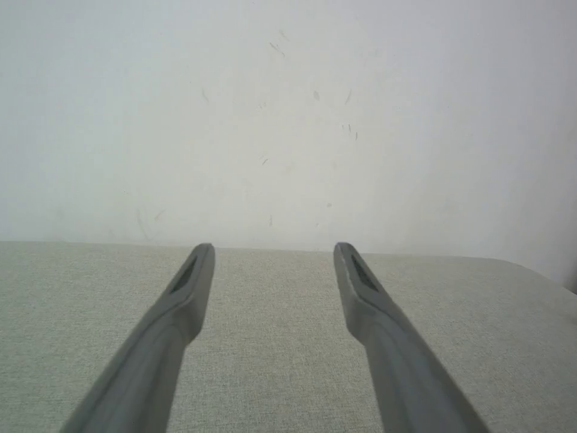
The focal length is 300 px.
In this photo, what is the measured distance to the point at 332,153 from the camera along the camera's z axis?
0.60 metres

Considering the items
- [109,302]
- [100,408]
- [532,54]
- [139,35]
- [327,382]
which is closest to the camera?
[100,408]

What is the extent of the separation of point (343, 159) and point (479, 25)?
36.3cm

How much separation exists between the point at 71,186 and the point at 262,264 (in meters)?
0.38

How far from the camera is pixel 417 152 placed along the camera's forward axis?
638 mm

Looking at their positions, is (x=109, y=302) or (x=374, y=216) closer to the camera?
(x=109, y=302)

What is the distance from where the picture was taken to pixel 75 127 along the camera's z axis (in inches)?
18.82

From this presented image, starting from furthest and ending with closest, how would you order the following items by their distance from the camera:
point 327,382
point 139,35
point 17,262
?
1. point 139,35
2. point 17,262
3. point 327,382

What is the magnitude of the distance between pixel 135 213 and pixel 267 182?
0.856ft

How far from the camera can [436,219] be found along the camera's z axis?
0.73 metres

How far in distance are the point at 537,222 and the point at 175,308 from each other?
1031mm

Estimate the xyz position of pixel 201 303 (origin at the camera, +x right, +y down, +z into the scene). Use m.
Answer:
(-0.024, 0.024, 0.082)

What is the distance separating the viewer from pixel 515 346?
34.1 centimetres

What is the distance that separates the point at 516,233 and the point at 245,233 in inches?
29.36

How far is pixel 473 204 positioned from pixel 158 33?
30.24 inches

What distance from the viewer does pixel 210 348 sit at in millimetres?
277

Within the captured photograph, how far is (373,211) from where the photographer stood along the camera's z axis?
2.228 feet

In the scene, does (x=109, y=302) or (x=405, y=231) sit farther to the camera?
(x=405, y=231)

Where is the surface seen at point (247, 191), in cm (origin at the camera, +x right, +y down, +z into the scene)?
(-8.3, -5.0, 59.5)

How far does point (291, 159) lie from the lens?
58.5 cm

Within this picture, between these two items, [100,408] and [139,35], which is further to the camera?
[139,35]

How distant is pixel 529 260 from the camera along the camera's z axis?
2.870 feet

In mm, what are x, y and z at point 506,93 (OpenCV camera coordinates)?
(470, -265, 622)
